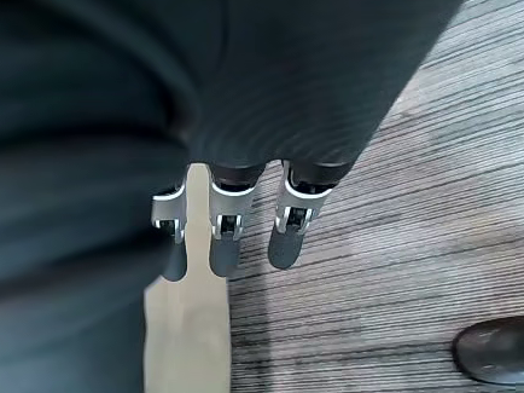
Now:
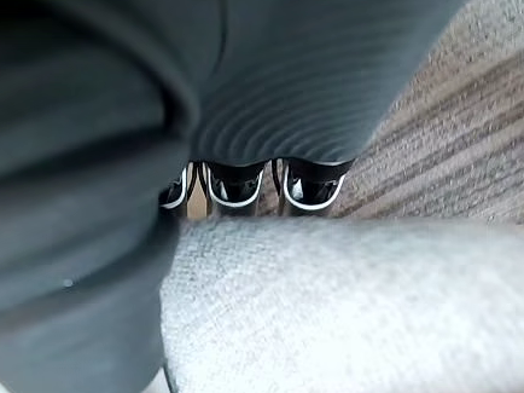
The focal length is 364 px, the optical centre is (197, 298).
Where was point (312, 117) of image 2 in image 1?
on the gripper
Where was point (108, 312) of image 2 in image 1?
moved
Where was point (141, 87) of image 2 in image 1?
on the gripper
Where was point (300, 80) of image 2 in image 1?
on the gripper
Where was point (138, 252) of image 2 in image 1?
on the gripper
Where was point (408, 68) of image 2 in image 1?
on the gripper
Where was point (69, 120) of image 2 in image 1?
on the gripper
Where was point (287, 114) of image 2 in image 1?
on the gripper
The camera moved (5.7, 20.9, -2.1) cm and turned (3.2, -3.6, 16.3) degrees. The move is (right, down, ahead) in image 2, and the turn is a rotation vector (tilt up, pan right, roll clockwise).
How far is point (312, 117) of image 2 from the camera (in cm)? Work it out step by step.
Same point in image 1: it moves with the camera, so can't triangulate
Depth ≈ 7.6 cm
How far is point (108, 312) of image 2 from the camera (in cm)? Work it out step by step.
Same point in image 1: it moved, so can't triangulate
Depth ≈ 6.2 cm
